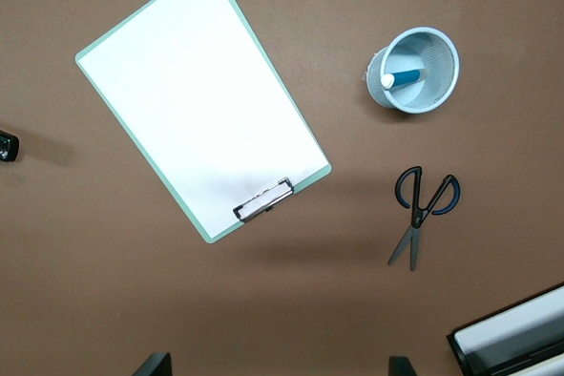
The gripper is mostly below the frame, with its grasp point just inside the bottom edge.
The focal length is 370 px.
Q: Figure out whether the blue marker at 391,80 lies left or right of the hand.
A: Right
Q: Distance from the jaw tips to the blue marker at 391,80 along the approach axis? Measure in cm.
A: 28.2 cm
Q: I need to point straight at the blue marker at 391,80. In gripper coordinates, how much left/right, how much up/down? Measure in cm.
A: Right: 11.0 cm, then up: 20.0 cm
